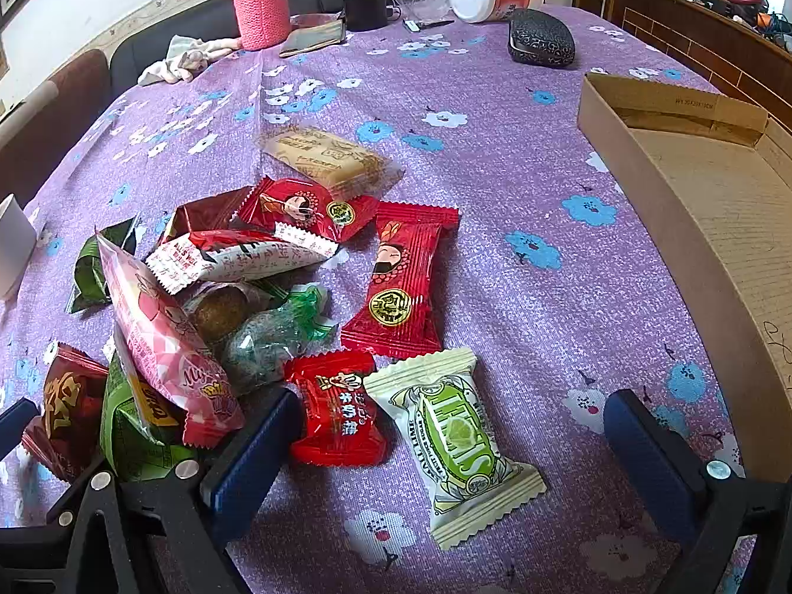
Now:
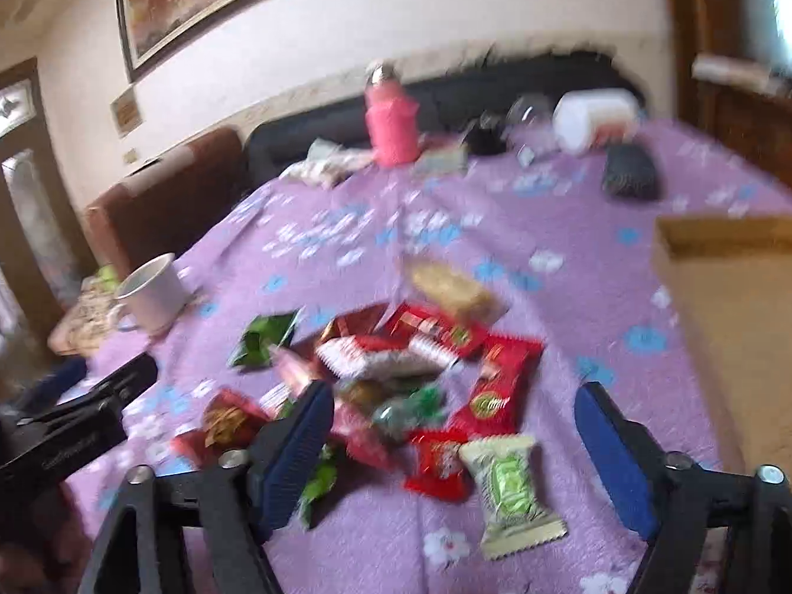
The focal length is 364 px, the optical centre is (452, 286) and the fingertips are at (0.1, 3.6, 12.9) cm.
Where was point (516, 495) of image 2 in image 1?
[471, 451]
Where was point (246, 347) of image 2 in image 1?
[81, 280]
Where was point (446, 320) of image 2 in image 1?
[320, 195]
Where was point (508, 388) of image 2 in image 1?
[419, 280]
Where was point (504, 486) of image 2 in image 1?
[448, 437]
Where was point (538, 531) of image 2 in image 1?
[509, 495]
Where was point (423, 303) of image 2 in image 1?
[288, 178]
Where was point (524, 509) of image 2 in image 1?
[487, 470]
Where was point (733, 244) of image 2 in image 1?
[670, 117]
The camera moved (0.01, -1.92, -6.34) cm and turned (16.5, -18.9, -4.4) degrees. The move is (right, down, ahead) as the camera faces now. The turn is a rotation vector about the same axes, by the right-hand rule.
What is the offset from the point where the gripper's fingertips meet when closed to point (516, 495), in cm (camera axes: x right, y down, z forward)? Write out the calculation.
In image 1: (471, 451)
Lens distortion: too large to triangulate
Estimated depth ≈ 12.9 cm
Right of the camera ≈ 2.6 cm
Down from the camera ≈ 8.5 cm
Offset = (right, down, depth) - fingertips = (2.6, 8.5, 12.9) - (0.1, 3.6, 12.9) = (2.5, 4.9, 0.0) cm
If I closed now, would that point be between the fingertips? no
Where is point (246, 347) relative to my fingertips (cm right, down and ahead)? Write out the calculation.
In image 1: (81, 280)
Lens distortion: too large to triangulate
Estimated depth ≈ 23.7 cm
Right of the camera ≈ -15.3 cm
Down from the camera ≈ 4.6 cm
Offset = (right, down, depth) - fingertips = (-15.3, 4.6, 23.7) - (0.1, 3.6, 12.9) = (-15.4, 1.0, 10.8) cm
If I closed now, would that point be between the fingertips? no
